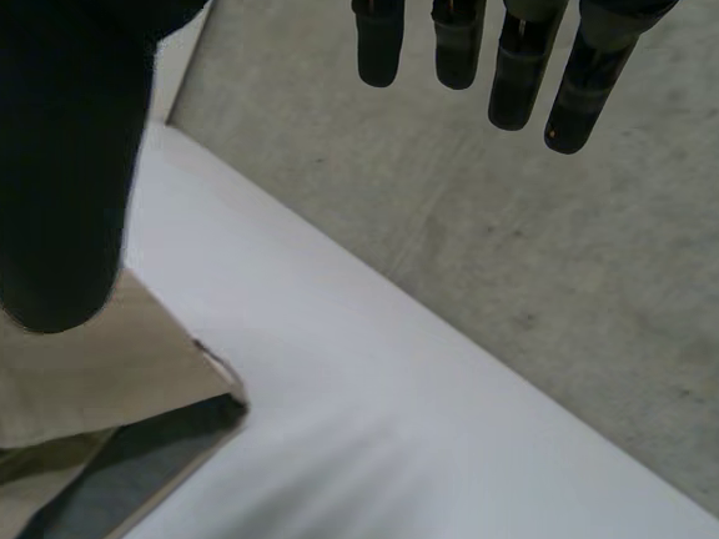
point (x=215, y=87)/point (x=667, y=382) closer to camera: Point (x=667, y=382).
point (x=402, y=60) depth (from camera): 751 millimeters.
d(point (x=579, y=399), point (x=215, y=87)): 825 millimeters.
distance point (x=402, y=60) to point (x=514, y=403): 523 millimeters.
